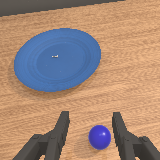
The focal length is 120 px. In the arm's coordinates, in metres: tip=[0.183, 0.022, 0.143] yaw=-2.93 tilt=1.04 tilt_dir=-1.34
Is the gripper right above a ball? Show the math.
Ball: at (99, 137)
Spot straight below the gripper: (92, 130)
Offset right in the image: about 0.013 m
Offset up in the image: about -0.012 m
Image right, in the arm's axes = (cos(yaw), sin(yaw)) = (cos(-2.93), sin(-2.93)) = (-0.978, -0.210)
Image up, in the arm's axes = (-sin(yaw), cos(yaw)) = (0.210, -0.978)
Move = offset right * image right + offset up * image up = 0.013 * (-0.978, -0.210) + (-0.012) * (0.210, -0.978) = (-0.015, 0.009) m
New position = tip + move = (0.183, 0.022) + (-0.015, 0.009) = (0.168, 0.031) m
Length of the move = sqrt((-0.015)^2 + 0.009^2) = 0.017 m
Lined up (within 0.02 m)? 0.017 < 0.02, so yes
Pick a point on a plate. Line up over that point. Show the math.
Plate: at (61, 68)
Spot straight below the gripper: (92, 130)
Offset right in the image: about -0.083 m
Offset up in the image: about 0.157 m
Image right, in the arm's axes = (cos(yaw), sin(yaw)) = (cos(-2.93), sin(-2.93)) = (-0.978, -0.210)
Image up, in the arm's axes = (-sin(yaw), cos(yaw)) = (0.210, -0.978)
Move = offset right * image right + offset up * image up = -0.083 * (-0.978, -0.210) + 0.157 * (0.210, -0.978) = (0.114, -0.136) m
New position = tip + move = (0.183, 0.022) + (0.114, -0.136) = (0.297, -0.114) m
Length of the move = sqrt(0.114^2 + (-0.136)^2) = 0.177 m
Already lined up (within 0.02 m)? 0.177 >= 0.02, so no
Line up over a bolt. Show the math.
Bolt: at (55, 56)
Spot straight below the gripper: (92, 130)
Offset right in the image: about -0.106 m
Offset up in the image: about 0.198 m
Image right, in the arm's axes = (cos(yaw), sin(yaw)) = (cos(-2.93), sin(-2.93)) = (-0.978, -0.210)
Image up, in the arm's axes = (-sin(yaw), cos(yaw)) = (0.210, -0.978)
Move = offset right * image right + offset up * image up = -0.106 * (-0.978, -0.210) + 0.198 * (0.210, -0.978) = (0.145, -0.171) m
New position = tip + move = (0.183, 0.022) + (0.145, -0.171) = (0.328, -0.149) m
Length of the move = sqrt(0.145^2 + (-0.171)^2) = 0.224 m
Already lined up (within 0.02 m)? 0.224 >= 0.02, so no
